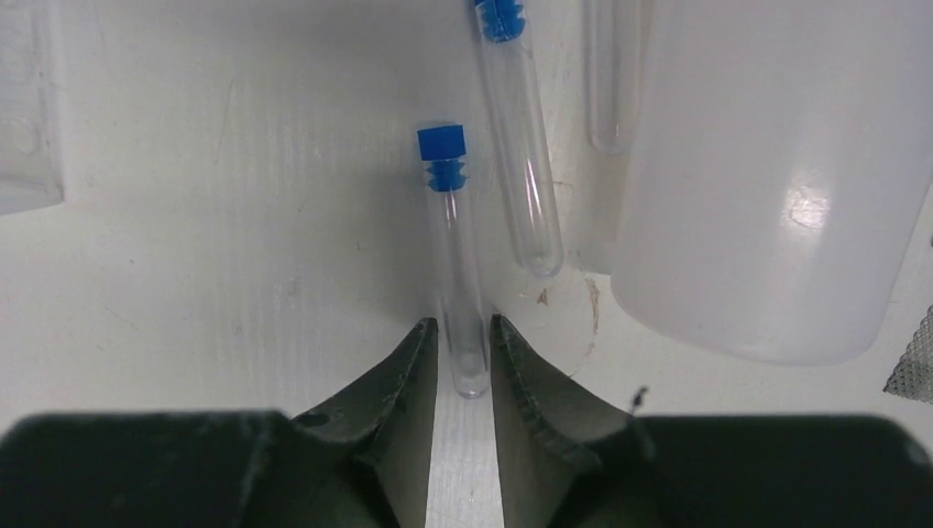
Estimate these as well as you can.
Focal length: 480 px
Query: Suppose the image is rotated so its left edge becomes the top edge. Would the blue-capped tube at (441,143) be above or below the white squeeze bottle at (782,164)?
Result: Above
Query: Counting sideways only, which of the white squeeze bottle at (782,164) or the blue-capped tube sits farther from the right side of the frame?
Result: The blue-capped tube
